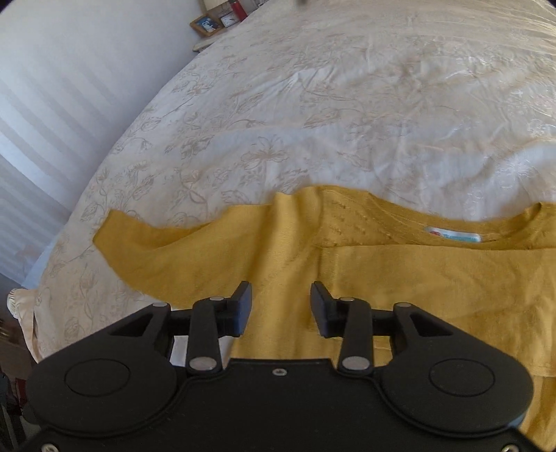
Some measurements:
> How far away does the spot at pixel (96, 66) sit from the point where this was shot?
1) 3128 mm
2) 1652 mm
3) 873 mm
3
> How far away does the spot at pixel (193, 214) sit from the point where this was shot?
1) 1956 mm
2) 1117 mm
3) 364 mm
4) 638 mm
3
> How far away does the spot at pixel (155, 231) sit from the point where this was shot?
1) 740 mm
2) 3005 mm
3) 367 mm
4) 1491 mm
3
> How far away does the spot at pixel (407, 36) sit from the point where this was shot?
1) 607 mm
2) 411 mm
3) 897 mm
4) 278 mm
2
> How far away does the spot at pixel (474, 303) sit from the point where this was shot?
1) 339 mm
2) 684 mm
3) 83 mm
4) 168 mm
4
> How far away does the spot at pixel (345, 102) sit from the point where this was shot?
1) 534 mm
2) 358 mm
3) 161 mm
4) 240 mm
2
